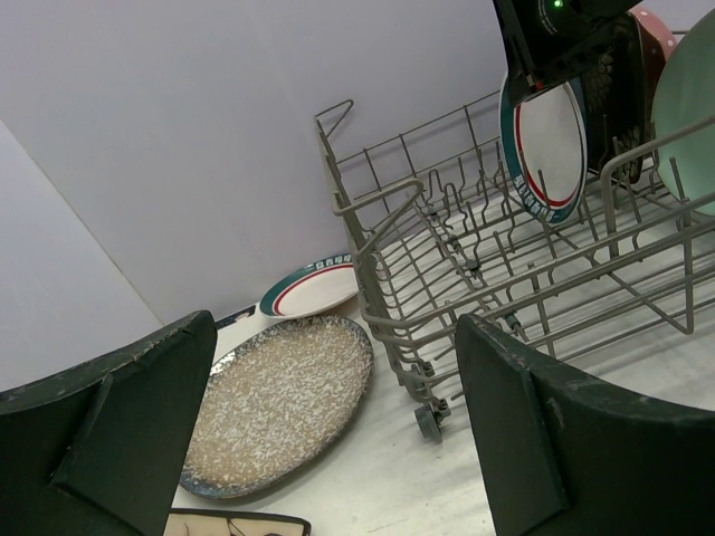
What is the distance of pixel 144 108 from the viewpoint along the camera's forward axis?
628 mm

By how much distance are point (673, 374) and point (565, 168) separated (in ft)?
0.802

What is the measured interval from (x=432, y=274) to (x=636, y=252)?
0.323 m

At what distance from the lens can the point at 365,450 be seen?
424 mm

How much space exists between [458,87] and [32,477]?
0.716m

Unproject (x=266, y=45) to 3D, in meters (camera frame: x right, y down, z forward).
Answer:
(-0.116, -0.319, 0.613)

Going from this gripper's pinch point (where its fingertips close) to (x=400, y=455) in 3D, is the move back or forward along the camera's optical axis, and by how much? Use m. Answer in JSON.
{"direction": "forward", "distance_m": 0.253}

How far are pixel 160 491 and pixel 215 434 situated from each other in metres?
0.456

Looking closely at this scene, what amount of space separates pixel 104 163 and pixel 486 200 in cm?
58.7

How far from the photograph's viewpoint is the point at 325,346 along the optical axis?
580 millimetres

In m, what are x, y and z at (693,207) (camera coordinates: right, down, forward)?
(0.226, -0.043, 0.285)

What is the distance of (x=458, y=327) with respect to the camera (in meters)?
0.146

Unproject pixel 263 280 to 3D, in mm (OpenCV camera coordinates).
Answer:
(-153, 15, 782)

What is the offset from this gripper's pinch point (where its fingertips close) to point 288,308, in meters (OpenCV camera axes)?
(-0.090, 0.041, 0.545)

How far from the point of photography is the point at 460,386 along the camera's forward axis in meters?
0.438

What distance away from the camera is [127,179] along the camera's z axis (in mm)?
668

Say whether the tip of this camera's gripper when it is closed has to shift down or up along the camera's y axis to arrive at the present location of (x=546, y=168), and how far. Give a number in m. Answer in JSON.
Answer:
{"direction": "up", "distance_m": 0.145}

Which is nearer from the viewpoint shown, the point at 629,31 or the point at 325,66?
the point at 629,31

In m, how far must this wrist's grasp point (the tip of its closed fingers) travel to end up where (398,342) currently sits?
0.181

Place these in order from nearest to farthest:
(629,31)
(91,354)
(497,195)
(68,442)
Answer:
(68,442) < (629,31) < (91,354) < (497,195)

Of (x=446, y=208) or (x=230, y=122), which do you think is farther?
(x=446, y=208)

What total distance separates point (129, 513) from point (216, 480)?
0.411m

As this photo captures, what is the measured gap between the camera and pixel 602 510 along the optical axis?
0.215 ft

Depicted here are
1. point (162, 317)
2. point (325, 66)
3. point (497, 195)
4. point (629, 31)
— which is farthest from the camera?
point (162, 317)

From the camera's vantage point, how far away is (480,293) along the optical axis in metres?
0.297

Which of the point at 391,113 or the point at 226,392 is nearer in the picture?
the point at 226,392

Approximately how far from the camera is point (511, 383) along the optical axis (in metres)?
0.096
